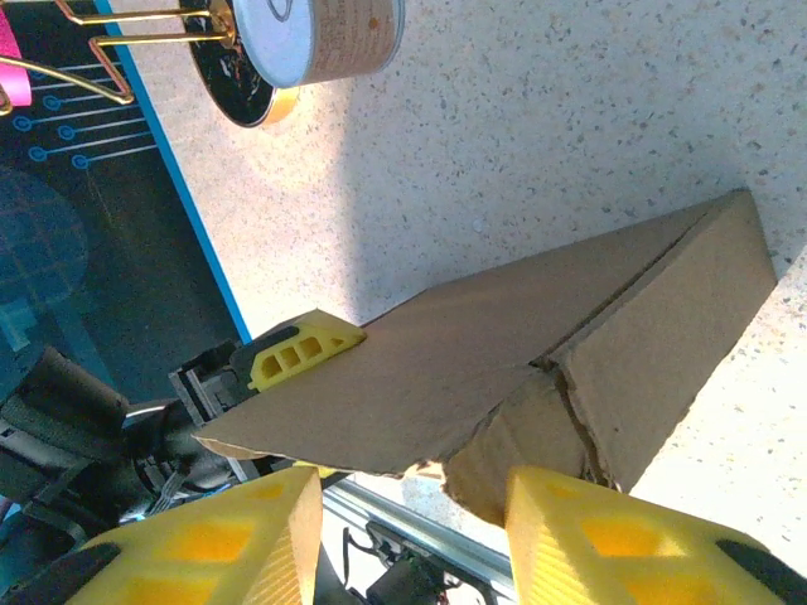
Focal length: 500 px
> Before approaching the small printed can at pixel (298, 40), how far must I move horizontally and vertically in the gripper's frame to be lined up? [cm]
It's 5.7cm left and 8.4cm up in the gripper's frame.
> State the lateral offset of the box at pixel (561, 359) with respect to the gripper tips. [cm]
Roughly 3.5cm right.
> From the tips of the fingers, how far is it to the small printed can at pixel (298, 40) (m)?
It measures 0.239m.
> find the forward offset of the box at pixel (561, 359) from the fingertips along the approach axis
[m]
It's 0.029m.
